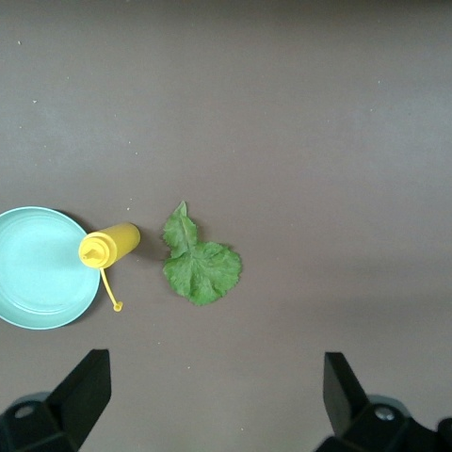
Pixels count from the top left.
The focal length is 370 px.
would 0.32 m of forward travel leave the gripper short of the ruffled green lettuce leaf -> yes
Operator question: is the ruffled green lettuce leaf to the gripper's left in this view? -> yes
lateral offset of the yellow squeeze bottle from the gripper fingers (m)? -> 0.154 m left
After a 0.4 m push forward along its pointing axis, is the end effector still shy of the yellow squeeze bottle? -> no
